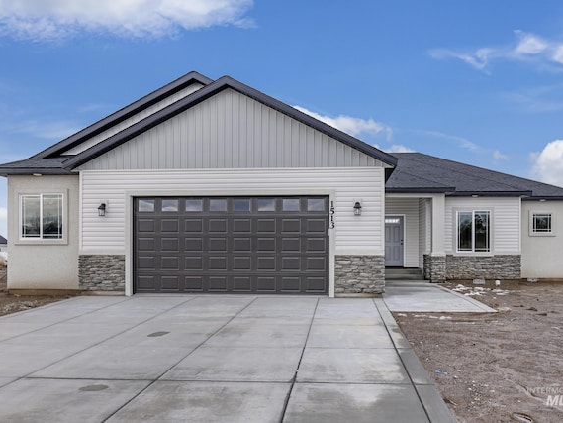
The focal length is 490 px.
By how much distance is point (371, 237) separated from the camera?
13044mm

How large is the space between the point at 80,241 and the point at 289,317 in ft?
23.1

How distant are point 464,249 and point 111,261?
1275 cm

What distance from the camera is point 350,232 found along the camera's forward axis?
1313 cm

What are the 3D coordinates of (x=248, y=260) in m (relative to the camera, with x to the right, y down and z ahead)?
(-0.90, 1.34, 13.48)

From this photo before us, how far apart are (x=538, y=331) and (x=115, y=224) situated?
10.8 m

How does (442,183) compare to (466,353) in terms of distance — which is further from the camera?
(442,183)

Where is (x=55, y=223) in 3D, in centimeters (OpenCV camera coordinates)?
(-659, 35, 1423)

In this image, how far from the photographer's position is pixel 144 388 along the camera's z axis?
5525 millimetres

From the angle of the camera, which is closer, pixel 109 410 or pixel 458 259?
pixel 109 410

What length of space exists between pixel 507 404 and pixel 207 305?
7843 mm

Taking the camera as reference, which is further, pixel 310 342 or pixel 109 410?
pixel 310 342

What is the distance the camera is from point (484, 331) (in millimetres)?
9020

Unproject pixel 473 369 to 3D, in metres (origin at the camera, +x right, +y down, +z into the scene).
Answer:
(2.57, 2.10, 6.50)

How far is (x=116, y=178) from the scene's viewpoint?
13731 mm

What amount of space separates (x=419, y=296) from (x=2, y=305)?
11.1 metres

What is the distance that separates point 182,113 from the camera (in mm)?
13456

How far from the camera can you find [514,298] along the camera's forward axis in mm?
13790

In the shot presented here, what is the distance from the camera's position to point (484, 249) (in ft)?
60.8

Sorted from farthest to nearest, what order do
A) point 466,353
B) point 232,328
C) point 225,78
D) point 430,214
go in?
1. point 430,214
2. point 225,78
3. point 232,328
4. point 466,353

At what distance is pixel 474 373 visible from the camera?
20.6 feet

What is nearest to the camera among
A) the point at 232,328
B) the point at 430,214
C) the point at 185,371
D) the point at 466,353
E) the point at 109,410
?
the point at 109,410

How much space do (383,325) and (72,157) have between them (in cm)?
1048
